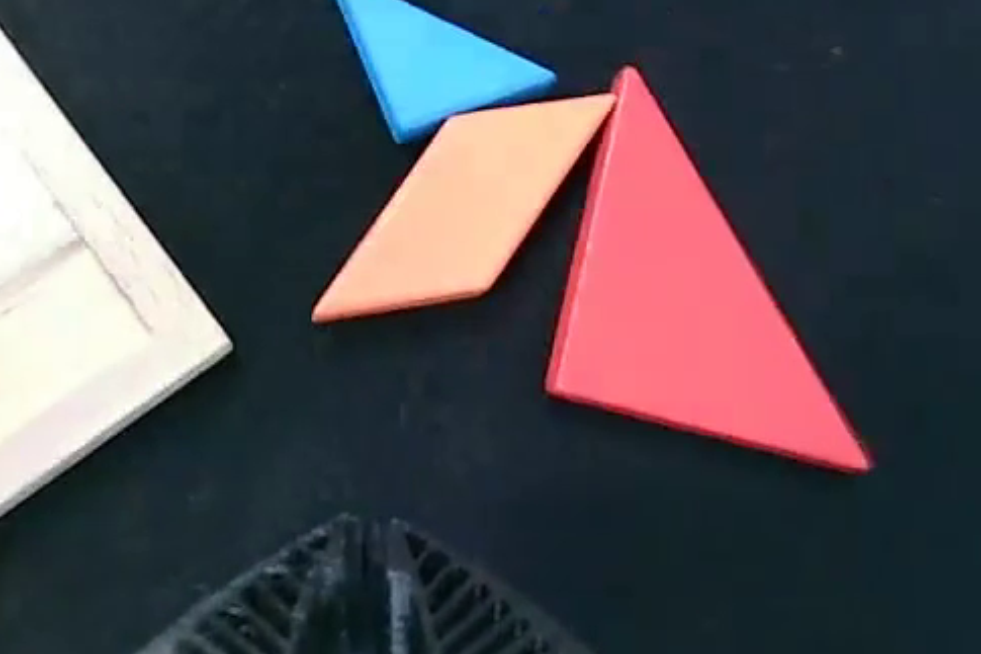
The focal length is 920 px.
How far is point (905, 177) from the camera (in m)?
0.194
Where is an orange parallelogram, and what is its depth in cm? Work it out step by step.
Pixel: (462, 201)
Edge pixels: (411, 171), (519, 247)
Size in pixels = sqrt((519 - 411)^2 + (247 - 171)^2) = 132 px
Physical size: about 2.5 cm
Depth = focal length * physical size / size in pixels = 920 * 2.5 / 132 = 17.4 cm
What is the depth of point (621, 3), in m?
0.188
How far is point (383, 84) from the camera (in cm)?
17.8
